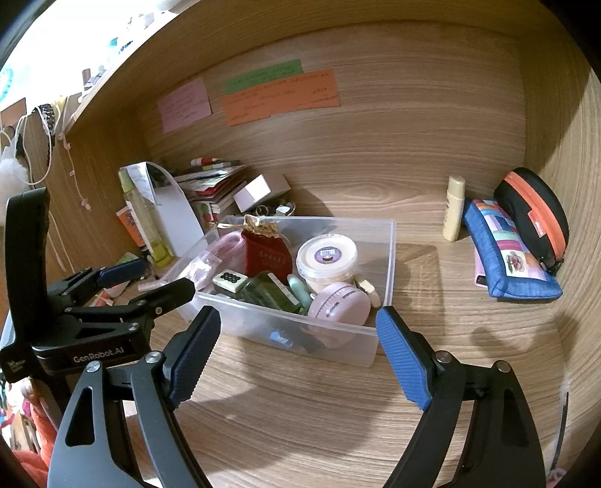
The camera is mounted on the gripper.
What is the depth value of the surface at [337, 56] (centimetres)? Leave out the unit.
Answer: 25.0
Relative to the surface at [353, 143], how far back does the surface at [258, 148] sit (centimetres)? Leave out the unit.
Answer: 5.7
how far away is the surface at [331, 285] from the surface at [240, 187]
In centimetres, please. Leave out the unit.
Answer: 27.5
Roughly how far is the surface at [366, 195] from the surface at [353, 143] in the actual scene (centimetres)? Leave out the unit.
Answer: 9.2
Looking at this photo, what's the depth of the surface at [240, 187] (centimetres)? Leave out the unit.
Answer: 40.2
